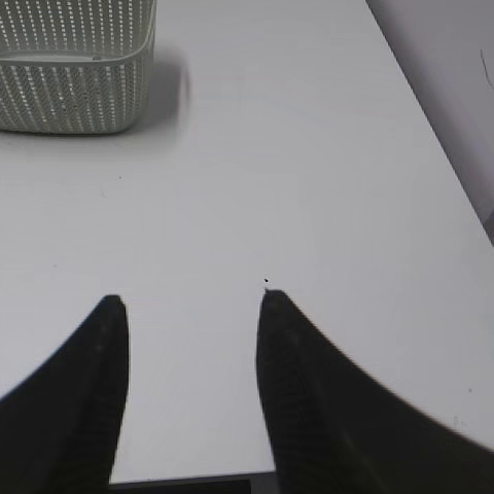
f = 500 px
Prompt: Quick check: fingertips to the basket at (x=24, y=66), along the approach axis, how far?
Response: About 0.332m, forward only.

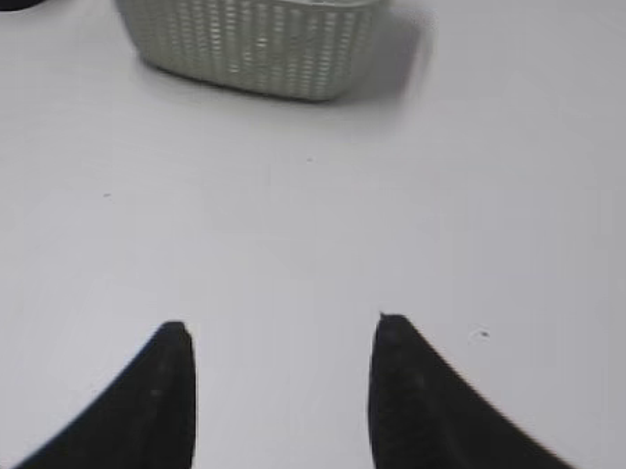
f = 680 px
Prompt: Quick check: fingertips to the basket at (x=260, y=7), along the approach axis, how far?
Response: About 0.343m, forward only.

